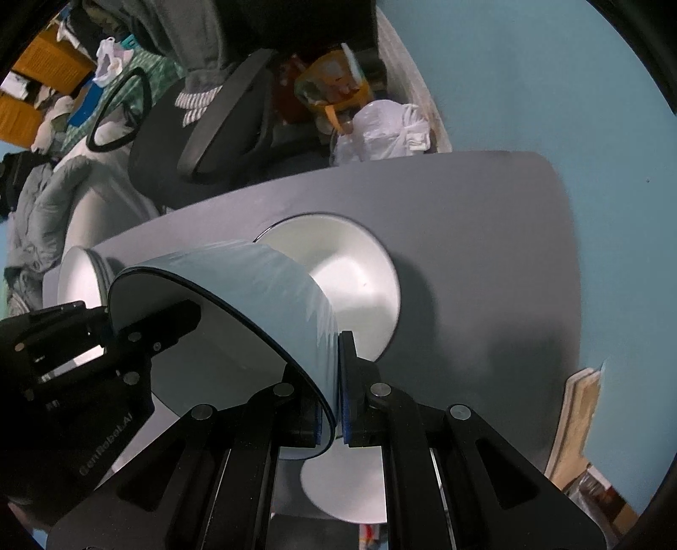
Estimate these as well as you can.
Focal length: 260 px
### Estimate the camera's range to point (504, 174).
~18.1 cm

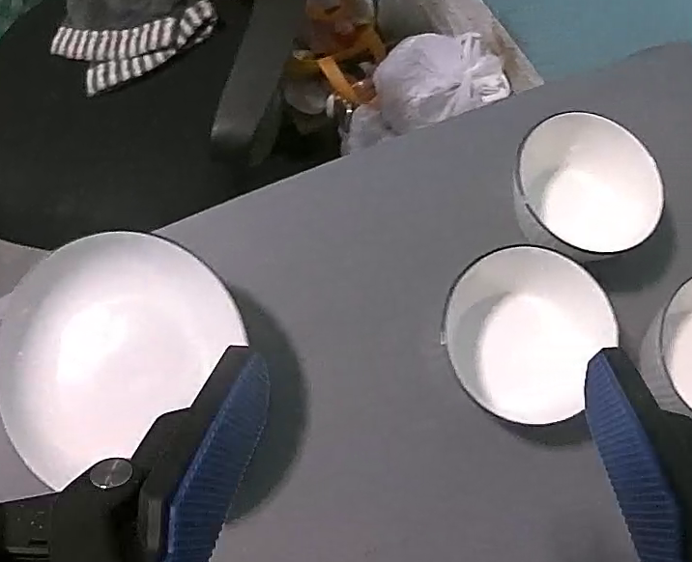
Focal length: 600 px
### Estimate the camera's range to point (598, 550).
~33.4 cm

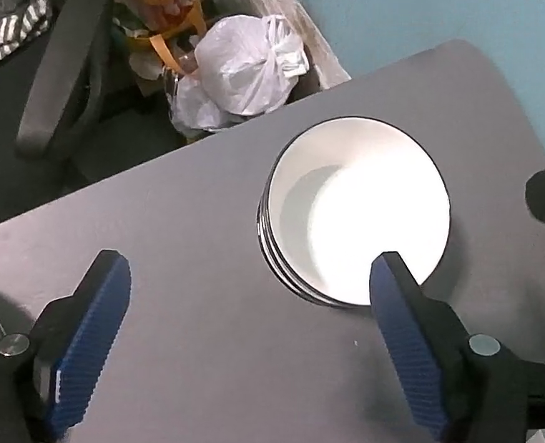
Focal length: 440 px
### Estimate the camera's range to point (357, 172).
~28.9 cm

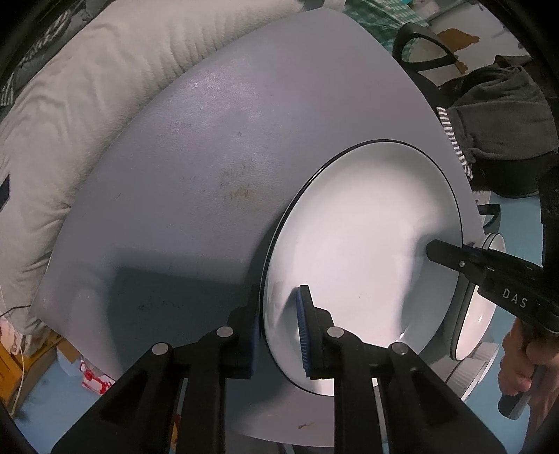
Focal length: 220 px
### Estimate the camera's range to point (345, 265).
~14.1 cm

